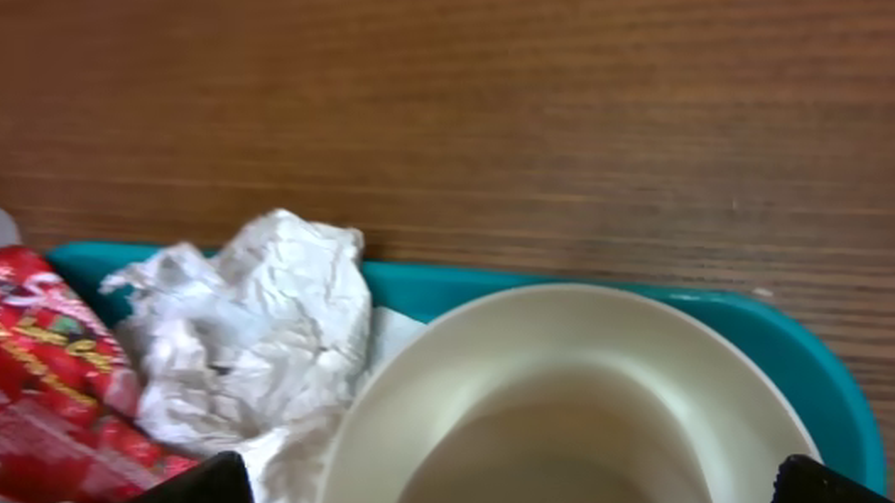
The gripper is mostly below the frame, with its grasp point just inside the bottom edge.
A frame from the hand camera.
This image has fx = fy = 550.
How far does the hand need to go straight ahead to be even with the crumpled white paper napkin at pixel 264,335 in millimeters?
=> 67
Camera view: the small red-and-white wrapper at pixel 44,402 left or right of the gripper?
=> left
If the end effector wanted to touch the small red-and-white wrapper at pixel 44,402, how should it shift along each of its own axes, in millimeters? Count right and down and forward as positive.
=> -143, 32, 63
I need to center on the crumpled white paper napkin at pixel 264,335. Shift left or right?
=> left
